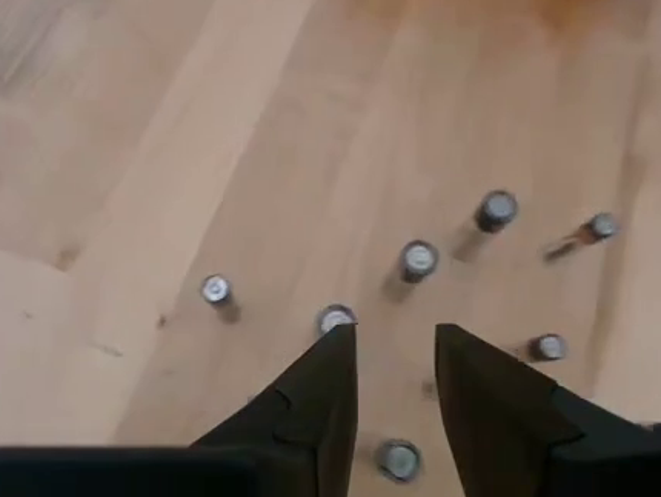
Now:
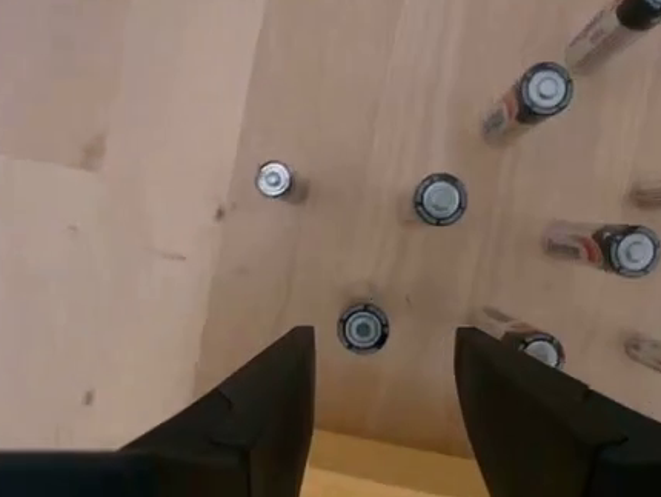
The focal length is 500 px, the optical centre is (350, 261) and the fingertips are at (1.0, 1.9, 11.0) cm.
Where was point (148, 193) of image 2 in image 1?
[105, 295]
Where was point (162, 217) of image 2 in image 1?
[111, 317]
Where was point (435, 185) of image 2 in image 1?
[333, 313]
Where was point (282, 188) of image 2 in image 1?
[220, 296]
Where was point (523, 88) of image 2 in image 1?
[404, 255]
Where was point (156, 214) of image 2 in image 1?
[106, 313]
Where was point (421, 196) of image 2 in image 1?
[321, 320]
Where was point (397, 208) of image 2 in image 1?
[309, 338]
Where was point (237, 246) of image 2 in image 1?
[169, 351]
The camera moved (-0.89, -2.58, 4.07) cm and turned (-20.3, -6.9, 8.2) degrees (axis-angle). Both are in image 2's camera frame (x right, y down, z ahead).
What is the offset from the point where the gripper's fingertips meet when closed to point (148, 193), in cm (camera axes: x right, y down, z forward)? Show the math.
In image 1: (105, 295)
Lens distortion: small
Corrected for the turn = (105, 295) rotated by (20.3, 6.9, -8.2) degrees = (165, 147)
Parallax in y = 147 - 193 = -46 px
Pixels from centre = 147 - 261 = -114 px
Depth = (focal length · move down - pixels from centre · move ahead) / parallax = (500 · (-2.58) - (-114) · 4.07) / (-46) = (-1290 - (-463.98)) / (-46) = -826.02 / (-46) = 18.0 cm
Right of the camera = (x - centre x) · depth / focal length = (148 - 350) · 18.0 / 500 = -7.3 cm
Down from the camera = (y - centre y) · depth / focal length = (193 - 261) · 18.0 / 500 = -2.4 cm
Offset = (right, down, depth) - fingertips = (-7.3, -2.4, 18.0) - (1.0, 1.9, 11.0) = (-8.3, -4.3, 7.0) cm
Between the fingers? no
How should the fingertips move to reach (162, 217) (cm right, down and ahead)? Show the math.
In image 1: (111, 317)
Lens distortion: small
Corrected for the turn = (111, 317) rotated by (20.3, 6.9, -8.2) degrees = (177, 168)
Parallax in y = 168 - 217 = -49 px
Pixels from centre = 168 - 261 = -93 px
Depth = (focal length · move down - pixels from centre · move ahead) / parallax = (500 · (-2.58) - (-93) · 4.07) / (-49) = (-1290 - (-378.51)) / (-49) = -911.49 / (-49) = 18.6 cm
Right of the camera = (x - centre x) · depth / focal length = (162 - 350) · 18.6 / 500 = -7.0 cm
Down from the camera = (y - centre y) · depth / focal length = (217 - 261) · 18.6 / 500 = -1.6 cm
Offset = (right, down, depth) - fingertips = (-7.0, -1.6, 18.6) - (1.0, 1.9, 11.0) = (-8.0, -3.5, 7.6) cm
Between the fingers? no
